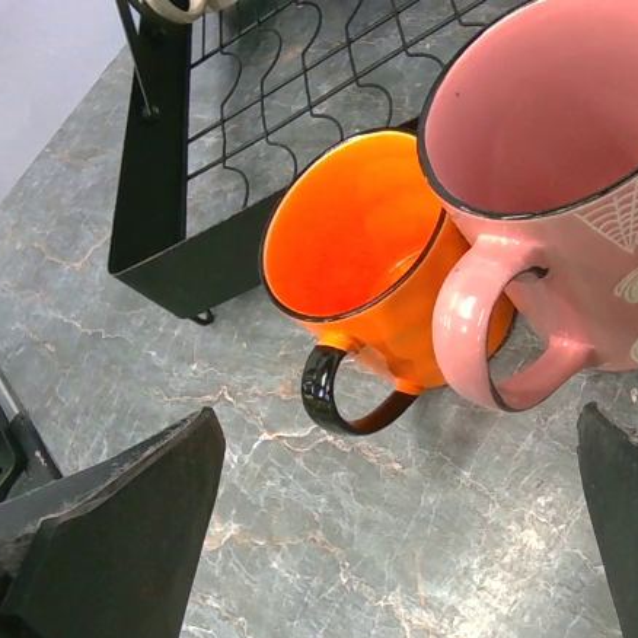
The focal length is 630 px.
In camera coordinates, the coral-patterned cup located at 573,152 has a depth of 24 cm.
From the end effector fingertips to the dish rack located at 281,76 it is 38 cm.
The orange cup located at 363,243 lies roughly 16 cm from the fingertips.
Taken left-right from the claw, the coral-patterned cup located at 573,152 is located 7 cm to the right.
